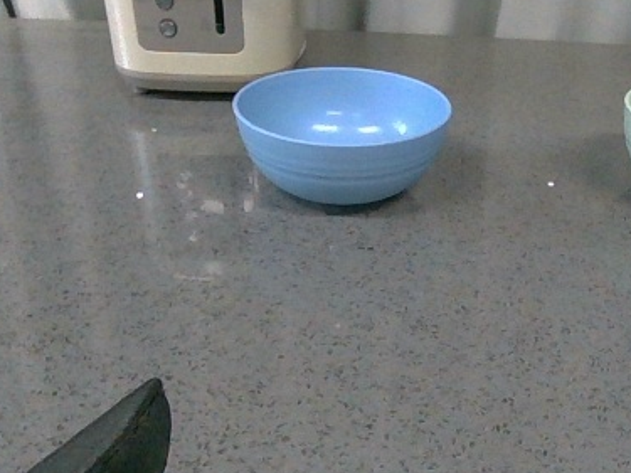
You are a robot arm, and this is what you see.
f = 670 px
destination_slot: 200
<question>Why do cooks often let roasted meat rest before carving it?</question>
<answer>Resting helps the meat keep more of its juices when it is cut.</answer>
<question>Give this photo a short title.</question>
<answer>Blue bowl near a cream toaster</answer>
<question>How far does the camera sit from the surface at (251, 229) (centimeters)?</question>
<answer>About 40cm from the camera.</answer>
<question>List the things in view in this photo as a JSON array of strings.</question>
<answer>["blue bowl", "cream toaster", "grey tabletop", "pale green object at the right edge", "dark gripper finger"]</answer>
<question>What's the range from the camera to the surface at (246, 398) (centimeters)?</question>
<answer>Approximately 28cm.</answer>
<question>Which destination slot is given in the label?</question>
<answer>Slot 200</answer>
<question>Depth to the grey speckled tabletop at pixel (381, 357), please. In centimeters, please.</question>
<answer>It's roughly 30cm from the lens.</answer>
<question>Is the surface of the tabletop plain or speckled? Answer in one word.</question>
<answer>Speckled</answer>
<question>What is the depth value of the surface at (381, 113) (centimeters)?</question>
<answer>Somewhere near 48cm.</answer>
